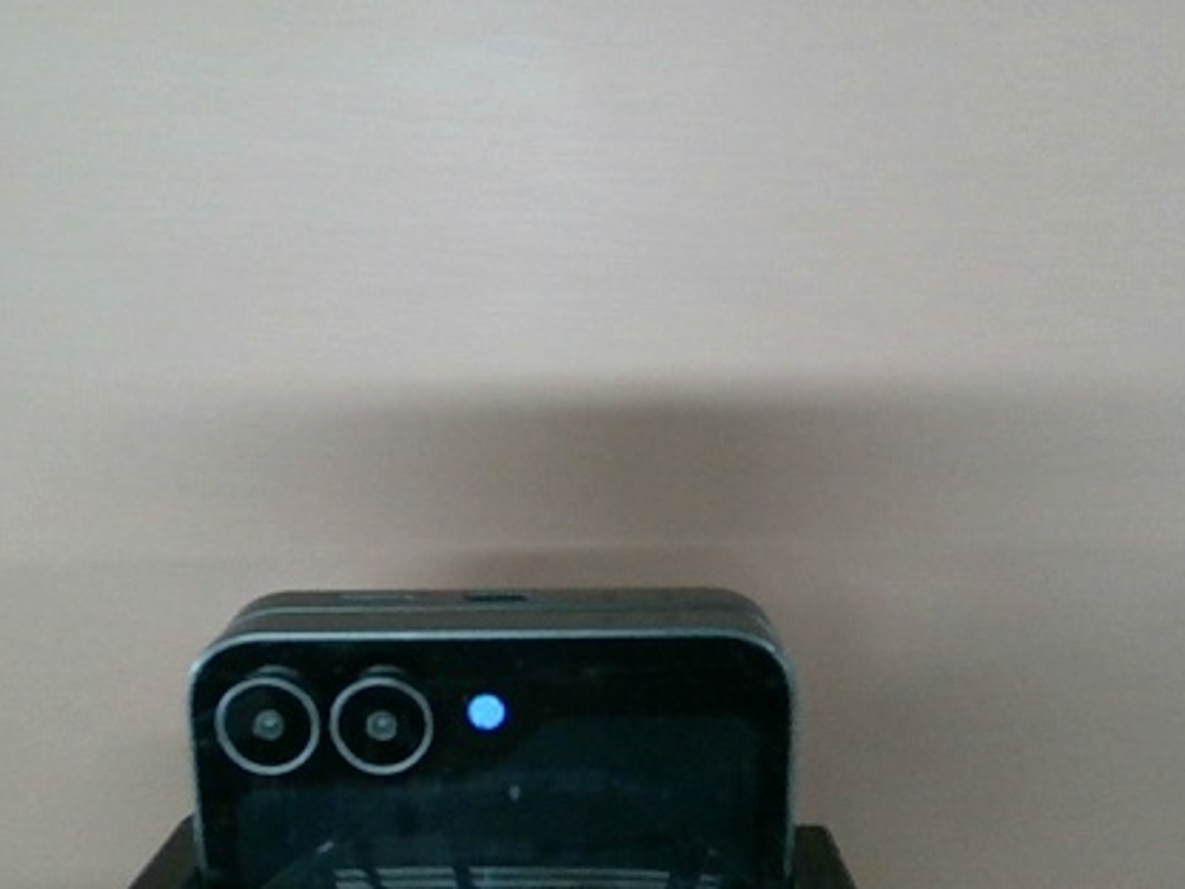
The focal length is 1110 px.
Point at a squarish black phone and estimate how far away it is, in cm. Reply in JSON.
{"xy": [494, 816], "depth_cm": 12.9}
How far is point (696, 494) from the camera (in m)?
0.207
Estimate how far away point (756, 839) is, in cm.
13.0
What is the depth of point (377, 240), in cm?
20.1
